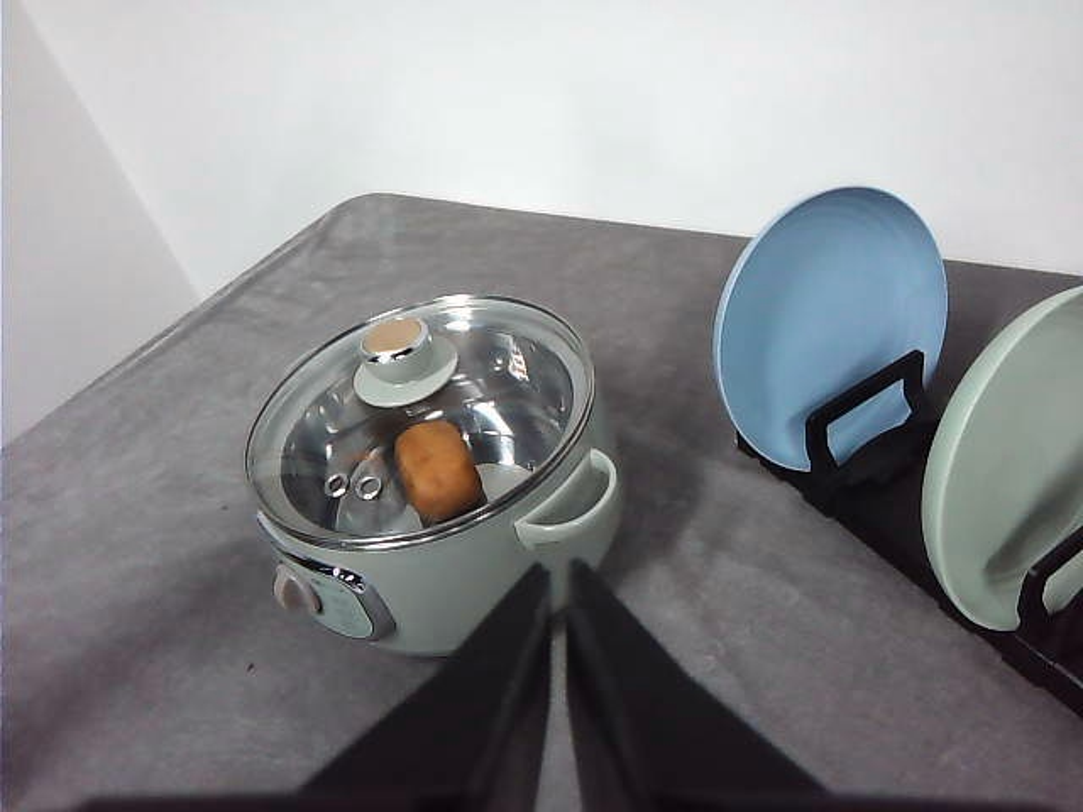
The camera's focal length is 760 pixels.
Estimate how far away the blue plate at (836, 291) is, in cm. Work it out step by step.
Physical size ≈ 19.3 cm
Opposite edges: (723, 395), (933, 239)
Apparent size = √((933 − 723)² + (395 − 239)²) = 262 px
Distance = focal length × physical size / apparent size = 760 × 19.3 / 262 = 56.0 cm
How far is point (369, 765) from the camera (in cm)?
6.9
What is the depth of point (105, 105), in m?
1.356
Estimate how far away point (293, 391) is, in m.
0.568
